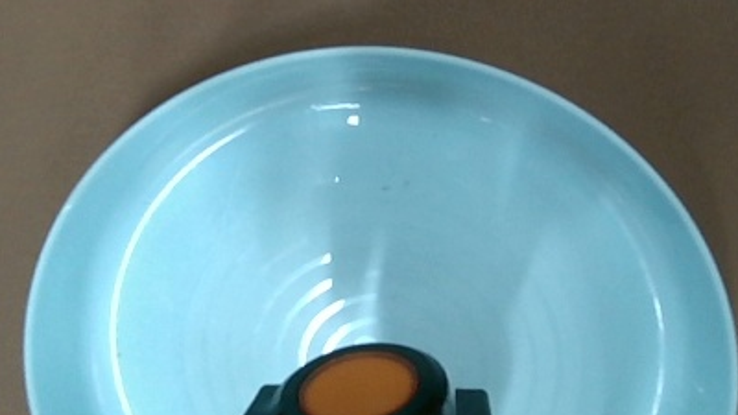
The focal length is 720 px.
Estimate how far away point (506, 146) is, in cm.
18.0
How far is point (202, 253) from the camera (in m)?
0.193
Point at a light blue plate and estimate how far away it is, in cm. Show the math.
Position in the image: (312, 203)
Opposite edges: (36, 273), (721, 282)
Span in pixels = √((721 − 36)² + (282 − 273)²) = 685 px
Real span ≈ 17.7 cm
Distance from the camera = focal length × real span / span in pixels = 720 × 17.7 / 685 = 18.6 cm
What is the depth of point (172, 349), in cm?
20.1
